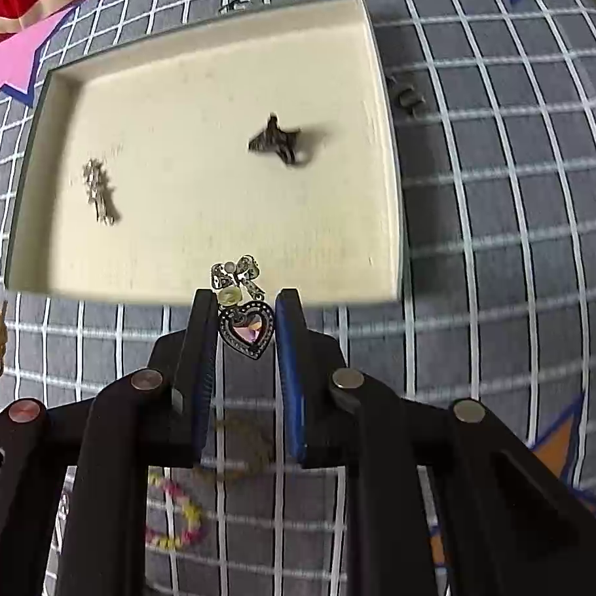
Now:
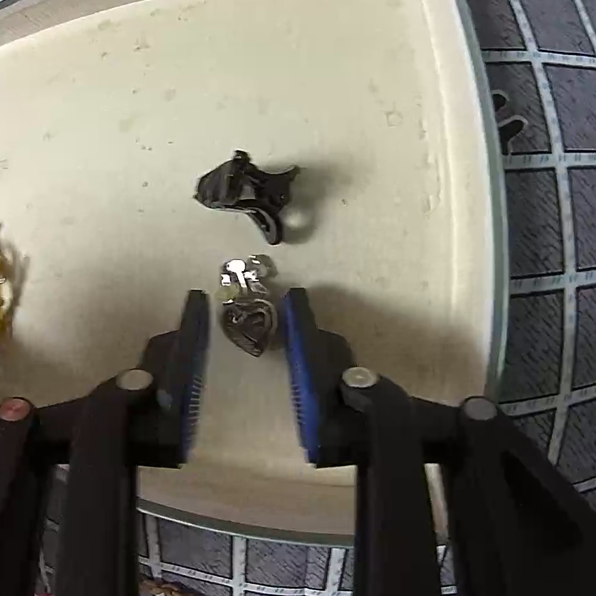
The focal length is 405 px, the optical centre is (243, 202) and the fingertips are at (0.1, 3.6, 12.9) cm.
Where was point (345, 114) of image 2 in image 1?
[325, 103]
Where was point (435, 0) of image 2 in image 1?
[368, 41]
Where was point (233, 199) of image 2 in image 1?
[269, 148]
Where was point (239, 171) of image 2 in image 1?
[271, 129]
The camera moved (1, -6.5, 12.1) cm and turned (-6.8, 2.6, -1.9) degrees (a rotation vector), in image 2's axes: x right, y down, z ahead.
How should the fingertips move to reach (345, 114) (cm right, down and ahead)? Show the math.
Same point in image 1: (325, 103)
Lens distortion: too large to triangulate
Depth ≈ 13.7 cm
Right of the camera ≈ 3.6 cm
Down from the camera ≈ -3.1 cm
From the fingertips = (right, down, depth) - fingertips = (3.6, -3.1, 13.7) - (0.1, 3.6, 12.9) = (3.5, -6.7, 0.8) cm
Is that point where the fingertips would close? no
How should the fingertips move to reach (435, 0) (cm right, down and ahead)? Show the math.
Same point in image 1: (368, 41)
Lens distortion: too large to triangulate
Depth ≈ 12.3 cm
Right of the camera ≈ 7.1 cm
Down from the camera ≈ -7.5 cm
From the fingertips = (right, down, depth) - fingertips = (7.1, -7.5, 12.3) - (0.1, 3.6, 12.9) = (7.0, -11.1, -0.6) cm
Is that point where the fingertips would close? no
